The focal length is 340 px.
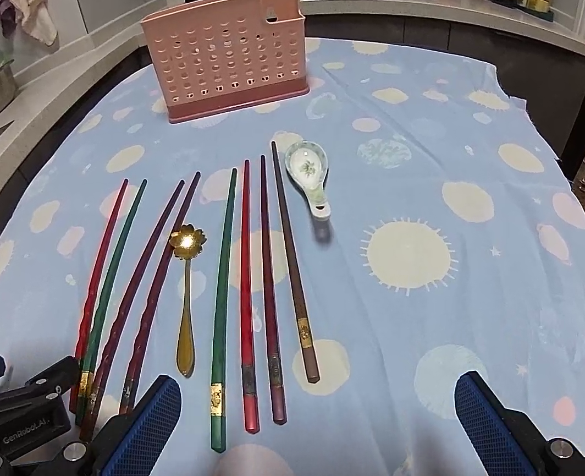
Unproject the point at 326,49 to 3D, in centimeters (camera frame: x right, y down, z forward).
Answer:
(5.1, -32.2, 51.5)

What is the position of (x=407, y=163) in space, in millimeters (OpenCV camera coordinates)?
(106, -72, 301)

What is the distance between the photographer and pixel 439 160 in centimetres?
30.2

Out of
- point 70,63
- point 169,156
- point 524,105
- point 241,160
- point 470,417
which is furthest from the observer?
point 70,63

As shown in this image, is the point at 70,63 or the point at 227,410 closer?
the point at 227,410

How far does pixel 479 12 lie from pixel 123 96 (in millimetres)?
817

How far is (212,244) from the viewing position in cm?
25.9

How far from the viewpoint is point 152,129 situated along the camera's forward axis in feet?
1.330

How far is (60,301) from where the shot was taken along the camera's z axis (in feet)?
0.792

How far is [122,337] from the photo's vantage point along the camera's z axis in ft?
0.699

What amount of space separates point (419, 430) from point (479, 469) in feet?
0.144

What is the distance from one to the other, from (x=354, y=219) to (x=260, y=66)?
0.245 m

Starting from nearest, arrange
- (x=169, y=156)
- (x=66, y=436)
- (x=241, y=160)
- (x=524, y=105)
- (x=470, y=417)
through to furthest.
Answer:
(x=470, y=417) < (x=66, y=436) < (x=241, y=160) < (x=169, y=156) < (x=524, y=105)

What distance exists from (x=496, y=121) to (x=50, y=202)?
0.556m

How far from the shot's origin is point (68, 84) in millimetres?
512

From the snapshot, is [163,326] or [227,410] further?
[163,326]

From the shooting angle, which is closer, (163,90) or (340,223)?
(340,223)

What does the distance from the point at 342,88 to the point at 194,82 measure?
0.618ft

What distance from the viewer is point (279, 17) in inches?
14.98

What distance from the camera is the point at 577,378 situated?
5.98 inches

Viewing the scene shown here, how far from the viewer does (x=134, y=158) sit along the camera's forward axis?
1.192 ft

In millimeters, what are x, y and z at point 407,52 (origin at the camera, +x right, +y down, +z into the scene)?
(185, -324, 498)

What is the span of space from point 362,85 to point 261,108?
142 mm
